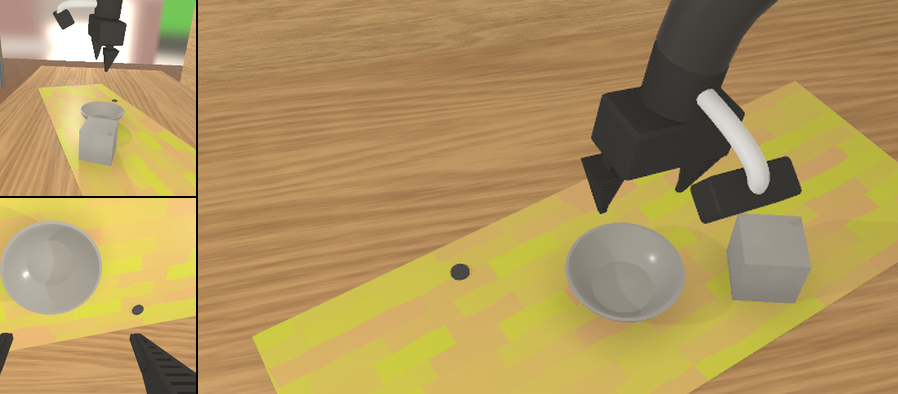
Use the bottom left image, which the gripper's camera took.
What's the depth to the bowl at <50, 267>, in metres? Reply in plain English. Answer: Depth: 0.224m.
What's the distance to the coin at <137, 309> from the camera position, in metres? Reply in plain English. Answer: Depth: 0.302m.
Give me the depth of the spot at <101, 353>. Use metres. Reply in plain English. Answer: Somewhere near 0.338m.
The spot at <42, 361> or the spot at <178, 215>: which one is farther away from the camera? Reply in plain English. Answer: The spot at <42, 361> is the farther one.
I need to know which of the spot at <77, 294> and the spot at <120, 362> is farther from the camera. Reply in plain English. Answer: The spot at <120, 362>, I'd say.
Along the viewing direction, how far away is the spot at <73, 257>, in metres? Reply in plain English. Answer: The spot at <73, 257> sits about 0.226m away.
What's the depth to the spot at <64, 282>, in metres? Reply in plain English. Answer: 0.239m or so.
